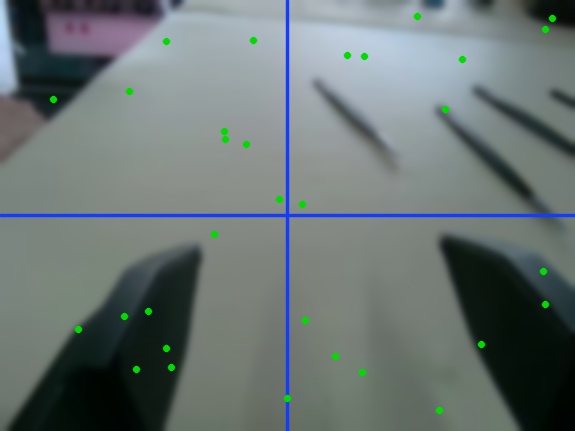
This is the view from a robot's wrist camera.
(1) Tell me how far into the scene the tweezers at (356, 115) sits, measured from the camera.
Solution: 24.9 centimetres.
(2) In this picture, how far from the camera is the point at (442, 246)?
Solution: 10.2 centimetres.
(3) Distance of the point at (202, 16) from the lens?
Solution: 42.4 centimetres.
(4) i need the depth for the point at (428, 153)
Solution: 22.8 centimetres.
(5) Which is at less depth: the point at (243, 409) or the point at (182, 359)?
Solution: The point at (182, 359).
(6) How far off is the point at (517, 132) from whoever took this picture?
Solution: 25.8 centimetres.
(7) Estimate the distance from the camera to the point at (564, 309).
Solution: 6.0 centimetres.
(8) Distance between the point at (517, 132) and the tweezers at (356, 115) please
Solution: 12.2 centimetres.
